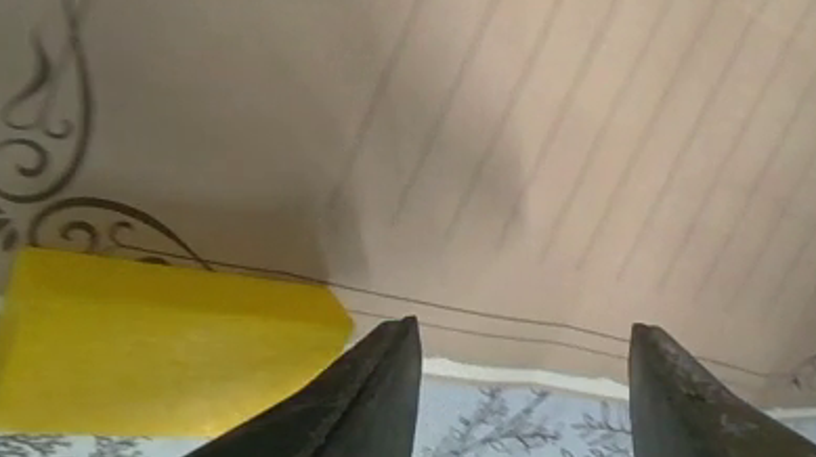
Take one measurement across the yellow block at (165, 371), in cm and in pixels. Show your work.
Physical size: about 2.6 cm
Edge pixels: (162, 434), (172, 269)
Size in the image = sqrt((172 - 162)^2 + (434 - 269)^2) = 165 px
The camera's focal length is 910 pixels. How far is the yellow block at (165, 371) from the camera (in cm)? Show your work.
Distance from the camera = focal length * physical size / size in the image = 910 * 2.6 / 165 = 14.3 cm
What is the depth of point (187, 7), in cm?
12.6
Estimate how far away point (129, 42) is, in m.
0.124
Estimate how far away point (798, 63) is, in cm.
20.0
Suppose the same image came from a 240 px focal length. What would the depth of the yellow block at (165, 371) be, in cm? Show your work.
Distance from the camera = focal length * physical size / size in the image = 240 * 2.6 / 165 = 3.8 cm
